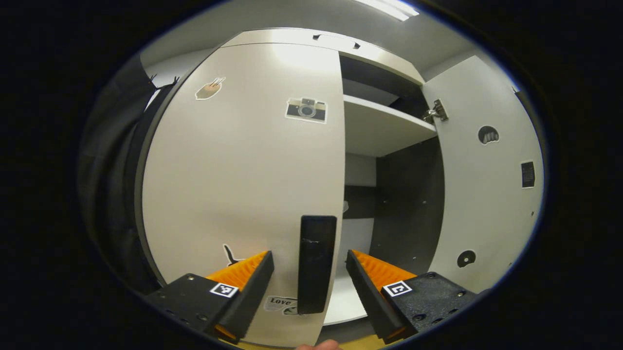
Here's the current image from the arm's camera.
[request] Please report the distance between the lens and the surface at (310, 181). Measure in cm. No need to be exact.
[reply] 16
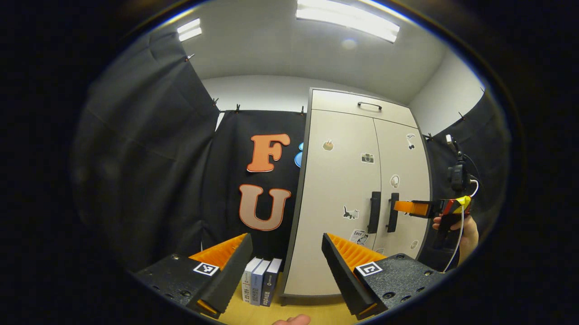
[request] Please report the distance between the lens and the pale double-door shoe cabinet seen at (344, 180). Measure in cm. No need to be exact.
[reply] 42
